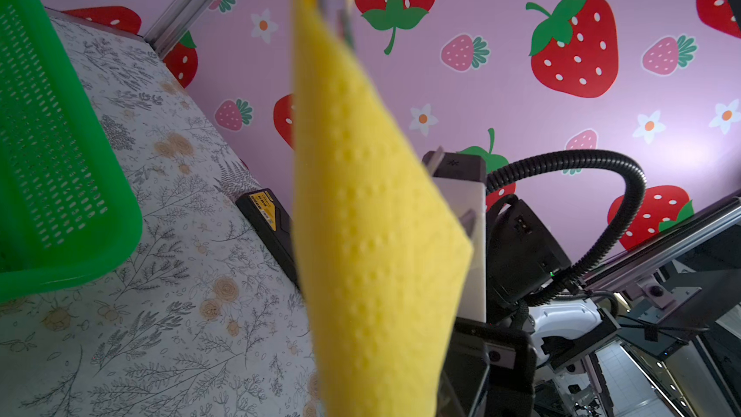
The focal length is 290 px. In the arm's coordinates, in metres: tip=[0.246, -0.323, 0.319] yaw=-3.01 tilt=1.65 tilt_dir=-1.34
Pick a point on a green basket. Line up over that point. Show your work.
Green basket: pixel (68, 222)
Spot straight below the gripper: below the image
Error right in the image ≈ -0.178 m
Error up in the image ≈ 0.182 m
Image right, in the arm's axes = (cos(yaw), sin(yaw)) = (cos(-3.01), sin(-3.01)) = (-0.991, -0.131)
Image up, in the arm's axes = (-sin(yaw), cos(yaw)) = (0.131, -0.991)
Move = error right * image right + error up * image up = -0.178 * (-0.991, -0.131) + 0.182 * (0.131, -0.991) = (0.200, -0.157) m
New position = tip + move = (0.246, -0.323) + (0.200, -0.157) = (0.446, -0.480) m
Length of the move = sqrt(0.200^2 + (-0.157)^2) = 0.254 m
Lined up to begin with (within 0.02 m)? 0.254 >= 0.02, so no
